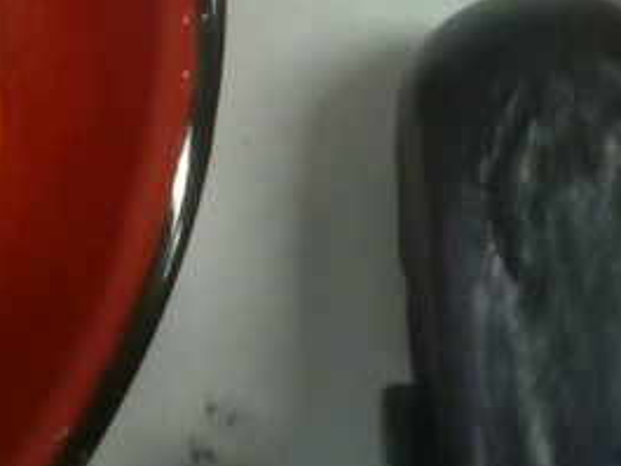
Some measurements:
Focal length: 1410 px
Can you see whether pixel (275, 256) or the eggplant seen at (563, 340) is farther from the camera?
Pixel (275, 256) sits farther back.
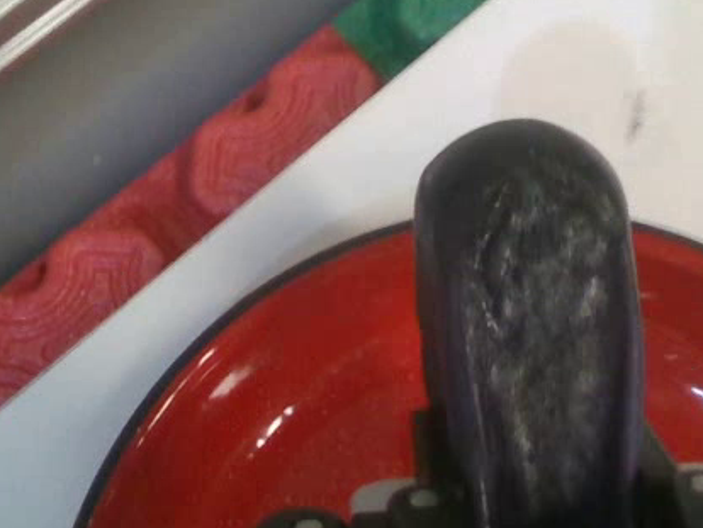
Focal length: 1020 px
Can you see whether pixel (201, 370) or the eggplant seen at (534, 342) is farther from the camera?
Pixel (201, 370) sits farther back.
